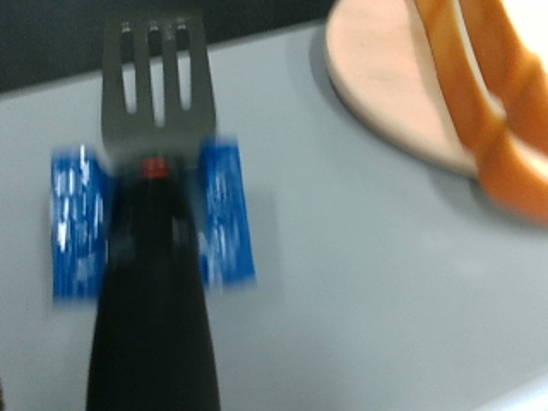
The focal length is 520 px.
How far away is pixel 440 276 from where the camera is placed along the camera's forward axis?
0.600 ft

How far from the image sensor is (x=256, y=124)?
20.6cm

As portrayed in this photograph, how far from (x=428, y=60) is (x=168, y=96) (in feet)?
0.342

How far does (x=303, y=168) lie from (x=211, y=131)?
0.038 meters

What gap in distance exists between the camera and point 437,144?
19.2cm

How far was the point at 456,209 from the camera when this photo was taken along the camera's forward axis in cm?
19.6

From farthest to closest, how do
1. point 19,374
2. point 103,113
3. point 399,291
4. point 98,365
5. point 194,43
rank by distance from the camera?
point 194,43 > point 103,113 > point 399,291 > point 19,374 > point 98,365

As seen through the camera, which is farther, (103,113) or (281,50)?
(281,50)

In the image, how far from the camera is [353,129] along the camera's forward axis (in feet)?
0.687

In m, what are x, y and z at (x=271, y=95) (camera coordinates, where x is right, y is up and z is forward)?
(-0.005, 0.045, 0.214)

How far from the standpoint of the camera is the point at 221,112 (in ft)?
0.679

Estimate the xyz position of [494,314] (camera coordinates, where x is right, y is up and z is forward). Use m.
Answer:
(0.071, -0.037, 0.178)

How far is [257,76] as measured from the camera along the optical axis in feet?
0.715

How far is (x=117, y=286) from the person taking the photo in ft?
0.370

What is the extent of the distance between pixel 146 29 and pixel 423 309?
0.157 meters

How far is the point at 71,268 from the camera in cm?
13.1

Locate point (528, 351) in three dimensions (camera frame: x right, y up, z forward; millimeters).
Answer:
(80, -48, 173)

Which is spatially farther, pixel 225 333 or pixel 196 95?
pixel 196 95

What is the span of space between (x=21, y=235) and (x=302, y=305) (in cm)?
9.6

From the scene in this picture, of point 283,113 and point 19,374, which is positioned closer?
point 19,374

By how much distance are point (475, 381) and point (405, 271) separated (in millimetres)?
41

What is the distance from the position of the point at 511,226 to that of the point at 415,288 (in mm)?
46

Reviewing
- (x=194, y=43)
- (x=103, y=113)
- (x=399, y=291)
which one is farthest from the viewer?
(x=194, y=43)
